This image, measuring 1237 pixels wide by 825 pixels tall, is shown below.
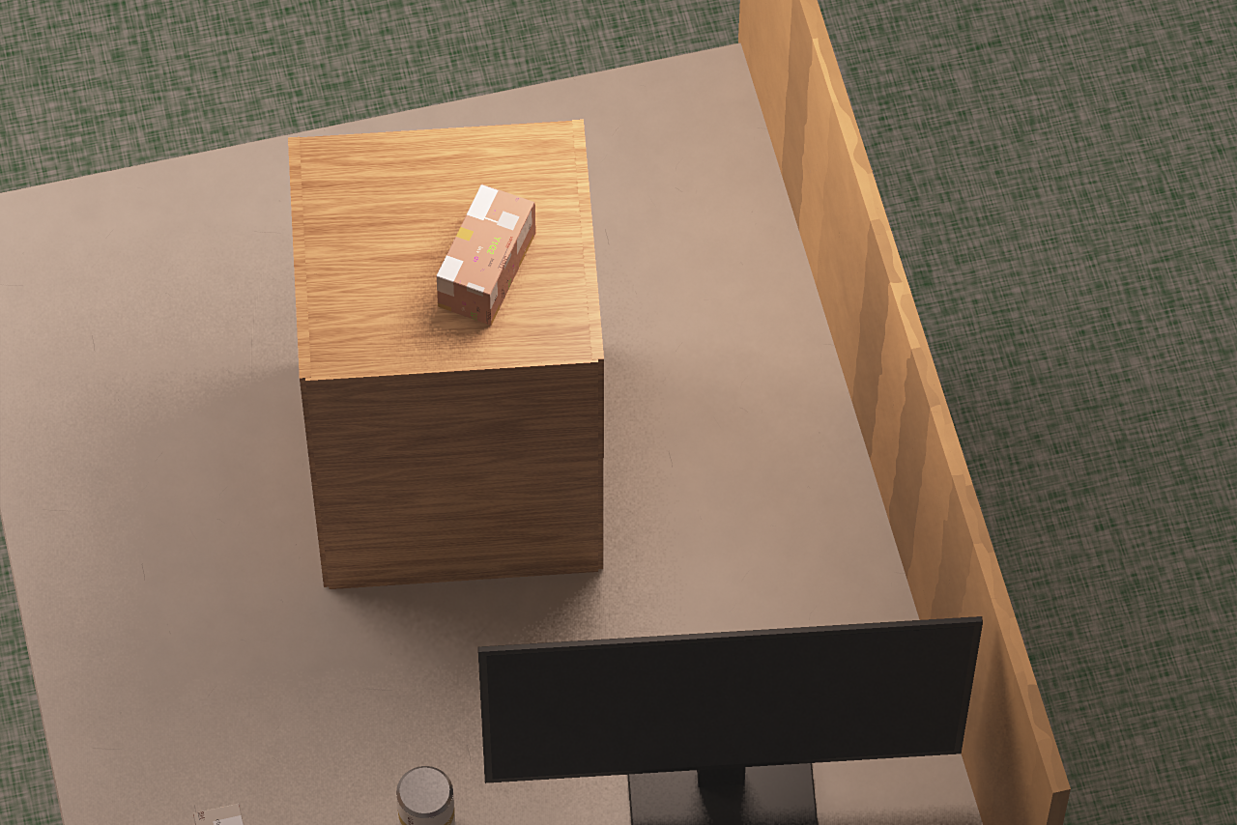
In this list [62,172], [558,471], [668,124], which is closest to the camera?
[558,471]

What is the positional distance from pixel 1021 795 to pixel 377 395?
85.3 centimetres

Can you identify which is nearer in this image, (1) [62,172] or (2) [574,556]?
(2) [574,556]

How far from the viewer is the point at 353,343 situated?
509.3 cm

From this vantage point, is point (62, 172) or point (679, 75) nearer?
point (679, 75)

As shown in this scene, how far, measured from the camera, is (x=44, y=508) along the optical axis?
5.572 m

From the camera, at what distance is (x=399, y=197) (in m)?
5.187

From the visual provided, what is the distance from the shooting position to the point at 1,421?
5631 millimetres

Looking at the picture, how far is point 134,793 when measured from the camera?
5.386 meters

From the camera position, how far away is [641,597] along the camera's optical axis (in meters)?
5.516

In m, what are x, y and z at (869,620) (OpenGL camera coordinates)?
(0.304, -0.253, -5.502)

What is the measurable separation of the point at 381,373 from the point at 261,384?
0.611m

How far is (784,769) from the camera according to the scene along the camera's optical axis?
5.394m

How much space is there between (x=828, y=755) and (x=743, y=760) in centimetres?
10.0

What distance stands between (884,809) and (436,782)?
21.33 inches

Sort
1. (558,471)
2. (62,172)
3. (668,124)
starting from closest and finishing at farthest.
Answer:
(558,471) < (668,124) < (62,172)

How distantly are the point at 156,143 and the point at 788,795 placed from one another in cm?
193.8

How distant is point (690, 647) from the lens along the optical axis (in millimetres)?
5029

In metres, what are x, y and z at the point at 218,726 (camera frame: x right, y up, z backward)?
(-0.478, -0.376, -5.429)

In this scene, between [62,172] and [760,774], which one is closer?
[760,774]

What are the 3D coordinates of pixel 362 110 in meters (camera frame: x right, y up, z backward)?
(-0.388, 0.459, -6.892)

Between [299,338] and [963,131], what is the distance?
2.019 meters

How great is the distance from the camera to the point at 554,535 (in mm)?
5441
